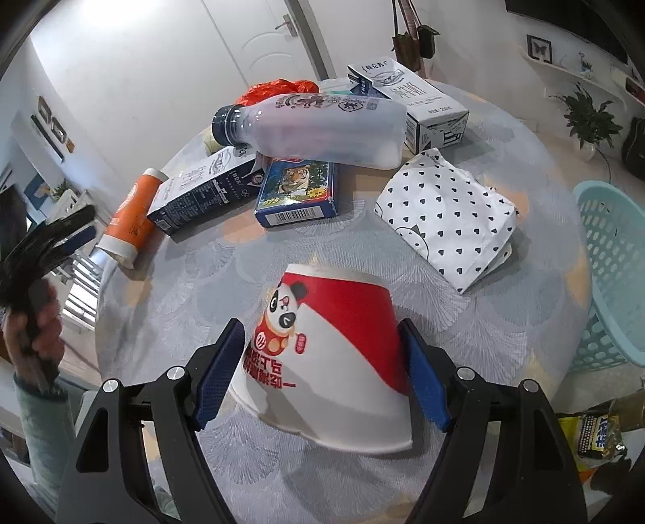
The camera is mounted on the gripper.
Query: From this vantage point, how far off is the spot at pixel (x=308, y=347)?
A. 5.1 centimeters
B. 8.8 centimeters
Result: B
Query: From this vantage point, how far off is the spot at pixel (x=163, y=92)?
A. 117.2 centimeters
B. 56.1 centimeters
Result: A
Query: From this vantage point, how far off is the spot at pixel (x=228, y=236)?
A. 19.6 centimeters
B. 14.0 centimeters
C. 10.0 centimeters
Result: A
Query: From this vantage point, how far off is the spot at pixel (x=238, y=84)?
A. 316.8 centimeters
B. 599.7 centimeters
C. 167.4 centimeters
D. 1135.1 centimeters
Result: C
